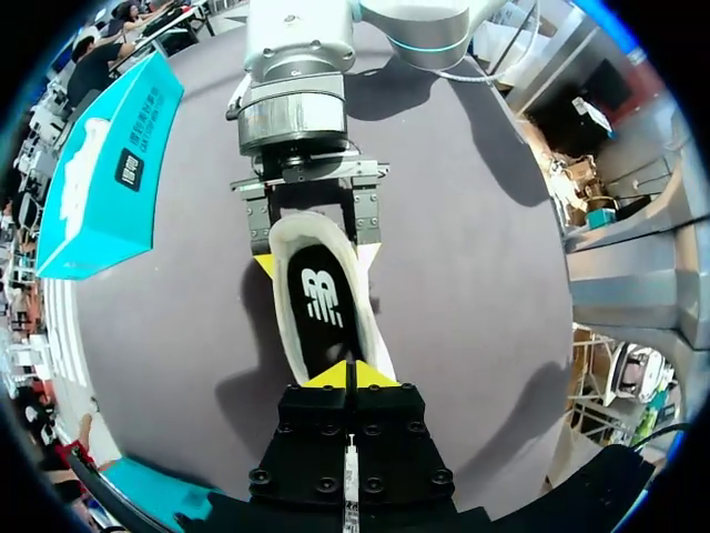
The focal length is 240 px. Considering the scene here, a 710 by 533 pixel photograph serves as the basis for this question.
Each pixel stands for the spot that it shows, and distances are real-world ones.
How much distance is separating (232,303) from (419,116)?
36.5 centimetres

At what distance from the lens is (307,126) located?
0.375 ft

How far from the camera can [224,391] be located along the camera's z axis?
23.8 centimetres

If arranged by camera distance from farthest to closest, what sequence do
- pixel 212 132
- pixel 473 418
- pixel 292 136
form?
pixel 212 132 > pixel 473 418 > pixel 292 136

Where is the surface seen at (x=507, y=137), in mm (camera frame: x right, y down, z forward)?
(267, -233, 290)

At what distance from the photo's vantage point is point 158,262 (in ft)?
0.82

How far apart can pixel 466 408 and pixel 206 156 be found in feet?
1.67

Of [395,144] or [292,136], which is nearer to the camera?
[292,136]

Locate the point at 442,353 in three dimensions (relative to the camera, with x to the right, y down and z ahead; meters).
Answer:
(0.106, 0.097, 0.253)

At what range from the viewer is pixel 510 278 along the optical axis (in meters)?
0.27

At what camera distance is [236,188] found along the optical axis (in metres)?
0.18

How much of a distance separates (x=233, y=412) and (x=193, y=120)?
0.47 meters

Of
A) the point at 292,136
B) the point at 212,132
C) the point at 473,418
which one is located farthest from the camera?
the point at 212,132

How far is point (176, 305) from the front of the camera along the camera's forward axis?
246 millimetres

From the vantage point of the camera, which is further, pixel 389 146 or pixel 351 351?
pixel 389 146

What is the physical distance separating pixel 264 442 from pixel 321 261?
0.818ft

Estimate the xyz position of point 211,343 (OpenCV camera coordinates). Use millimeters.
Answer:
(-175, 89, 244)

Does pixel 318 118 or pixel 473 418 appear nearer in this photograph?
pixel 318 118

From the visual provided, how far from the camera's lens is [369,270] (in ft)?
0.85

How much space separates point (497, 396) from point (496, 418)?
1.52 inches

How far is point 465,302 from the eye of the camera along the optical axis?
26.0 cm

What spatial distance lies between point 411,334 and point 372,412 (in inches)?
7.88

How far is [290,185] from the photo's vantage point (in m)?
0.27
